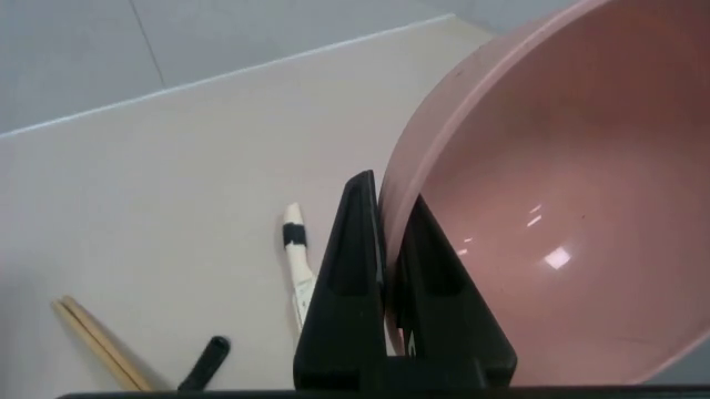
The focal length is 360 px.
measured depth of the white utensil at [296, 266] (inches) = 14
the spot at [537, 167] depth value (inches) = 6
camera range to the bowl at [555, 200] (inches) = 6
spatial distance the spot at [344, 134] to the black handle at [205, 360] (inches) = 14
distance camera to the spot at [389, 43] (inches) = 29
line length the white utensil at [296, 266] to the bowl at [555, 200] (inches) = 10
